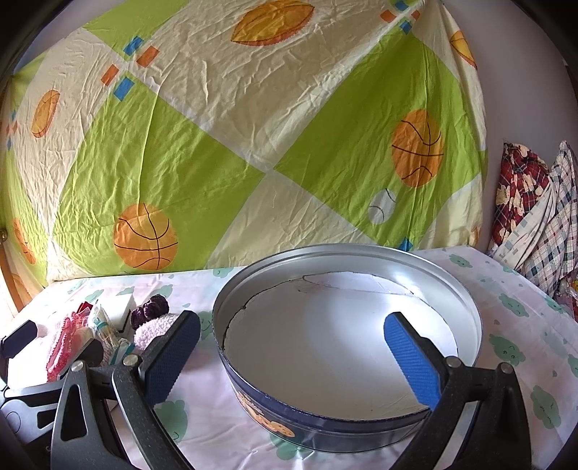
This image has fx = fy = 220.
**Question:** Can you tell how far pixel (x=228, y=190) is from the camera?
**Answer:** 348 millimeters

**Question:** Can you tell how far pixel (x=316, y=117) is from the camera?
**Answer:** 313 millimeters

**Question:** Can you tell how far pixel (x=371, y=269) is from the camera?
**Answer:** 325 millimeters

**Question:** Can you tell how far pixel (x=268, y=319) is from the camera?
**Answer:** 263 millimeters

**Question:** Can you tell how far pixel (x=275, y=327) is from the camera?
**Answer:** 252 millimeters

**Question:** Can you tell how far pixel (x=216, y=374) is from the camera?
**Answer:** 193 millimeters

